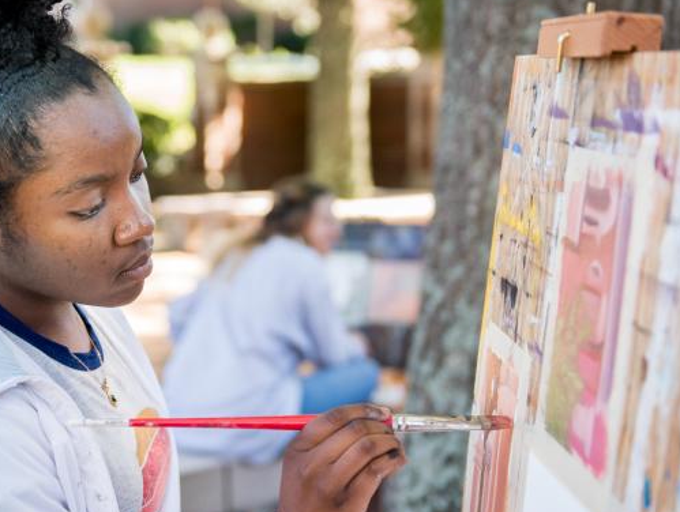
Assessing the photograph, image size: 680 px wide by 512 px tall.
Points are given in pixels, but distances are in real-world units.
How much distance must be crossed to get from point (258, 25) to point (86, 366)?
34.4m

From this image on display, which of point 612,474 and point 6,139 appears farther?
point 6,139

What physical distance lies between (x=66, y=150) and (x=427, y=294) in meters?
2.13

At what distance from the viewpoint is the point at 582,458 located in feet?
4.34

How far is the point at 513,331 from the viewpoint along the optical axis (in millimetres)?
1604

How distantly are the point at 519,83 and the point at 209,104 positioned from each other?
14.1 metres

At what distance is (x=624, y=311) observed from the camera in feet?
4.03

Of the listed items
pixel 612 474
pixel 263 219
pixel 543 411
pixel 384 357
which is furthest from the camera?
pixel 384 357

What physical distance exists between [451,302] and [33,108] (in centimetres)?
209

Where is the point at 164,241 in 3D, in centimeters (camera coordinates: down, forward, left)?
(-13, 1210, 159)

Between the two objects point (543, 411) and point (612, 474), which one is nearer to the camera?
point (612, 474)

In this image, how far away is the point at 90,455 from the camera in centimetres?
156

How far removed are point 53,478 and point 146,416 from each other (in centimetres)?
35

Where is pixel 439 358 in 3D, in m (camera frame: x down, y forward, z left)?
(0.27, 3.53, -0.26)

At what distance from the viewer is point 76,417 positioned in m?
1.57

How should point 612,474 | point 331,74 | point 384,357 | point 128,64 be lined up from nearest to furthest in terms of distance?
point 612,474
point 384,357
point 331,74
point 128,64

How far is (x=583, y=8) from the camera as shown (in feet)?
10.7

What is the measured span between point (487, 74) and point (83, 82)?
197 cm

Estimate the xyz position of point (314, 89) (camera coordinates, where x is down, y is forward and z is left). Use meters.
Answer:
(-1.79, 14.44, 0.28)

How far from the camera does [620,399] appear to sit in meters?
1.23

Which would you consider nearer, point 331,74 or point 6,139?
point 6,139

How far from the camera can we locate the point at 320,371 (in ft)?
16.4

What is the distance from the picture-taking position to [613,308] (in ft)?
4.13
